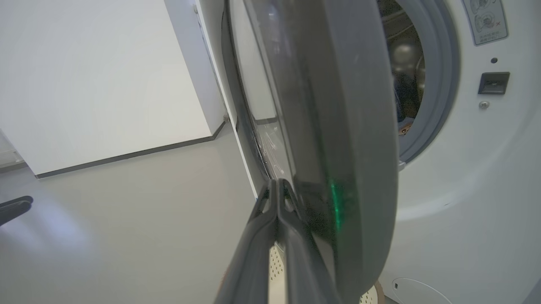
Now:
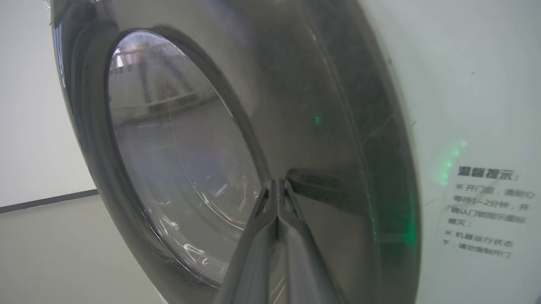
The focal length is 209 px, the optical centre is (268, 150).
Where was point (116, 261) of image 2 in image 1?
[219, 184]
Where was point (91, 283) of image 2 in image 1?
[205, 197]
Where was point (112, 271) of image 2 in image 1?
[218, 190]
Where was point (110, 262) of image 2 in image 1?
[215, 185]
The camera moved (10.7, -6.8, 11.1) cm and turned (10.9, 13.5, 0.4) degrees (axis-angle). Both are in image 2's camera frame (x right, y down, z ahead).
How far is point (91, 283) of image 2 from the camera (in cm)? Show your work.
Match in image 1: (205, 197)
Lens distortion: too large to triangulate
Estimated depth ≈ 64.8 cm
